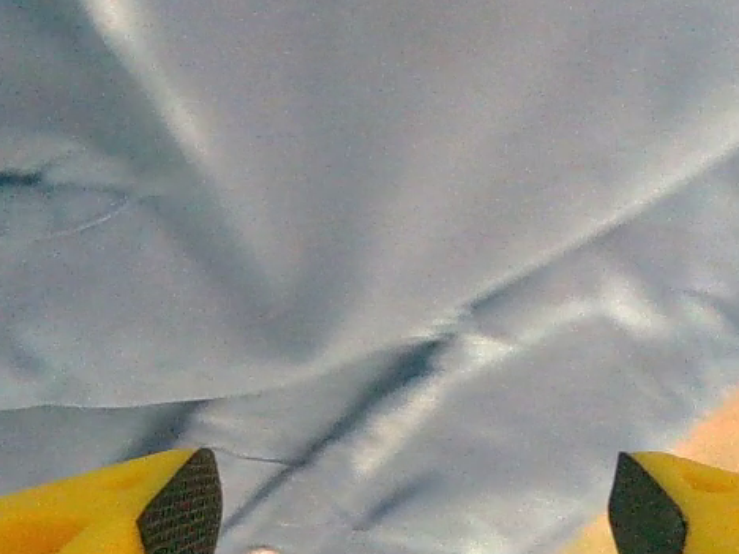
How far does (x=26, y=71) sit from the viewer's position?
13.4cm

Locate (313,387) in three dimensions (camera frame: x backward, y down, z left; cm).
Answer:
(-18.8, 3.3, 1.6)

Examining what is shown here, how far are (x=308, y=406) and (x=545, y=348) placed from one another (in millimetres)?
82

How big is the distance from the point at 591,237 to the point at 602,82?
49 millimetres

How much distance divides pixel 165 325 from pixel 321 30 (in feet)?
0.28

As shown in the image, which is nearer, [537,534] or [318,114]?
[318,114]

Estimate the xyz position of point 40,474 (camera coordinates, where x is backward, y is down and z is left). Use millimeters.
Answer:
(-172, 52, 88)

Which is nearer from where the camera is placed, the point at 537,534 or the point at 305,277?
the point at 305,277

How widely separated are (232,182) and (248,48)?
0.03 metres

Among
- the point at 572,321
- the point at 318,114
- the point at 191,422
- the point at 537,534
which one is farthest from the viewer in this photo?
the point at 537,534

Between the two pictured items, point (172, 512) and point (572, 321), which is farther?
point (572, 321)

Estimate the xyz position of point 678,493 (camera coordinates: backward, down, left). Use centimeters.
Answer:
(-7.5, 2.7, -3.8)

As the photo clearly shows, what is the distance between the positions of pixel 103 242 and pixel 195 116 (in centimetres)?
3.8

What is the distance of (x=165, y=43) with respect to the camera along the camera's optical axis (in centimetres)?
14.0

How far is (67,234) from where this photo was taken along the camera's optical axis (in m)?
0.15

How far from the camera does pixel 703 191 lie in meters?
0.20

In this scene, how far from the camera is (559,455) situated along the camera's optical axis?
234 mm

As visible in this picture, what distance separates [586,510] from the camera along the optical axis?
25.1 cm

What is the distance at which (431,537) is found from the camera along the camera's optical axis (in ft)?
0.75

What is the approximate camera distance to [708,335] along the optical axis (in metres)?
0.23

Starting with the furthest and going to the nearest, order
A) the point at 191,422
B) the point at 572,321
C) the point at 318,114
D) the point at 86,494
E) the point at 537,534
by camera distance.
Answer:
the point at 537,534, the point at 572,321, the point at 191,422, the point at 318,114, the point at 86,494

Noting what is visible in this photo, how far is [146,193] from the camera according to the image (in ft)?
0.50

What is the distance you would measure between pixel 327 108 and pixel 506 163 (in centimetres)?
5.6
